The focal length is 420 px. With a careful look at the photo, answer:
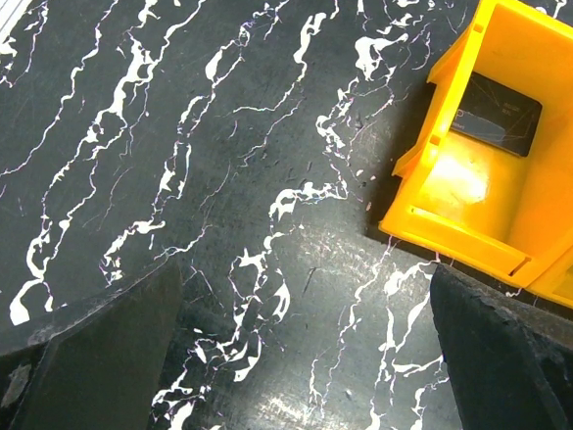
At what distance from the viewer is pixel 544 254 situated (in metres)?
0.280

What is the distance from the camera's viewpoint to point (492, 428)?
0.316 ft

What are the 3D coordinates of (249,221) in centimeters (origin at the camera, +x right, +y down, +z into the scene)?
(-2.8, 0.5, 32.8)

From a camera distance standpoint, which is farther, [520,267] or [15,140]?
[15,140]

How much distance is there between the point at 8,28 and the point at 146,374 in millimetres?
338

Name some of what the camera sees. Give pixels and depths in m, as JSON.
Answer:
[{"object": "black credit card", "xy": [496, 114], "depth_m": 0.349}]

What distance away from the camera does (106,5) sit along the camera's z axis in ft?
1.145

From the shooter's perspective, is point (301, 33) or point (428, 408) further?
point (301, 33)

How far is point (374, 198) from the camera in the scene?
33.8 cm

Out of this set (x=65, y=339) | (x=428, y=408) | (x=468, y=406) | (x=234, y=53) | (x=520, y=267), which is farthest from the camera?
(x=234, y=53)

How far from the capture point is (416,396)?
0.314 m

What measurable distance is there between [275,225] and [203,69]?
0.458ft

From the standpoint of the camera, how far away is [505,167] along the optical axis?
345 mm

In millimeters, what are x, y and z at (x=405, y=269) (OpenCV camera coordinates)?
(95, 43, 330)

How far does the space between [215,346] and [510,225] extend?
0.249 meters

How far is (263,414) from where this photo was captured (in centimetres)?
30.5

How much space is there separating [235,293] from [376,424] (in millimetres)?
144

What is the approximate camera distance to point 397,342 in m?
0.320
